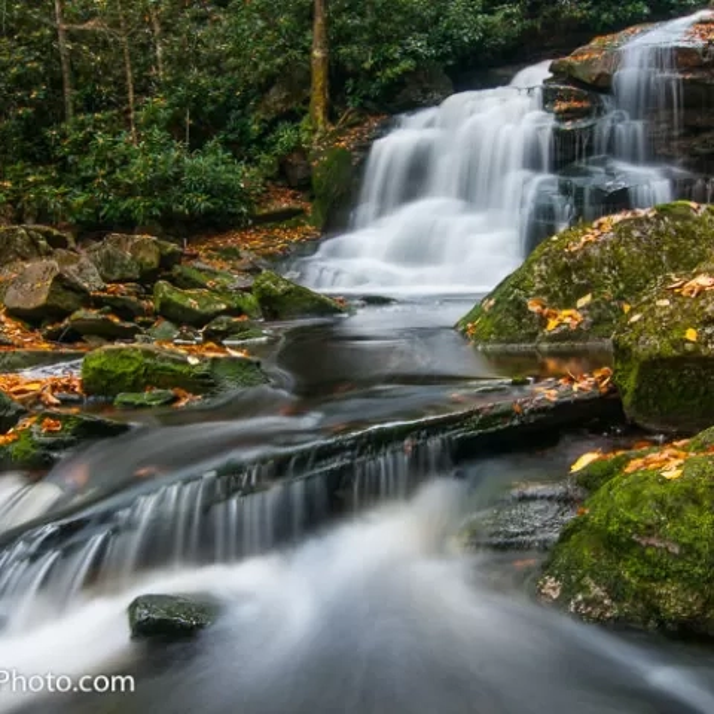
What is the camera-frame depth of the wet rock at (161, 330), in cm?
830.5
